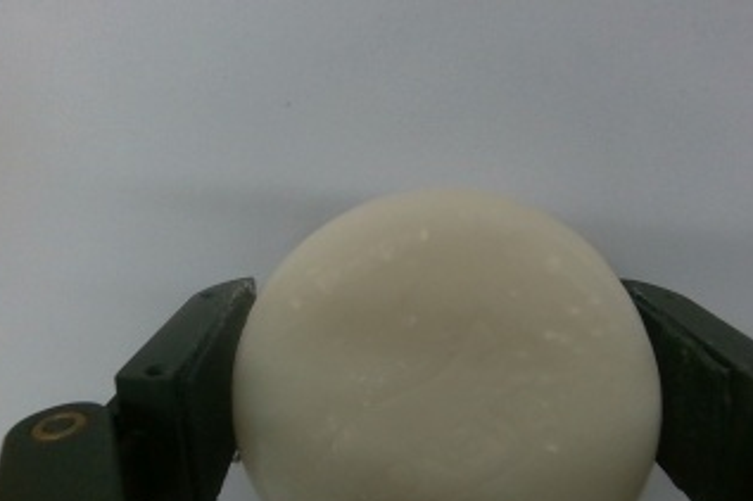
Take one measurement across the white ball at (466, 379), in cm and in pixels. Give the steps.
Actual size ≈ 6.3 cm
Endpoints: (236, 379), (656, 379)
Size in the image = 656 − 236 = 420 px
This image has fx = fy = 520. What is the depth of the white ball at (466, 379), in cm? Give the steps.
Distance from the camera = focal length × actual size / size in the image = 520 × 6.3 / 420 = 7.8 cm
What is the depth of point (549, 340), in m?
0.072
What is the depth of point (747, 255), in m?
0.097
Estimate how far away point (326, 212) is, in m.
0.105
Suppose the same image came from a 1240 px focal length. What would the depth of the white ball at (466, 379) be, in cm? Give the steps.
Distance from the camera = focal length × actual size / size in the image = 1240 × 6.3 / 420 = 18.6 cm
